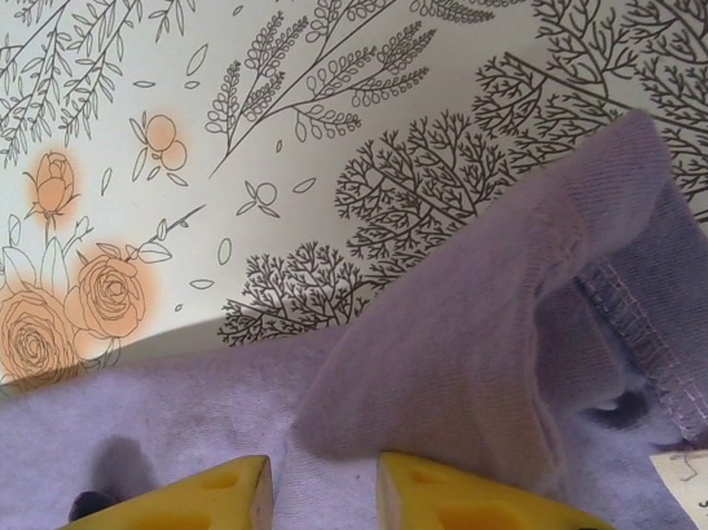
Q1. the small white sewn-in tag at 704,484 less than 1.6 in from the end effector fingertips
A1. no

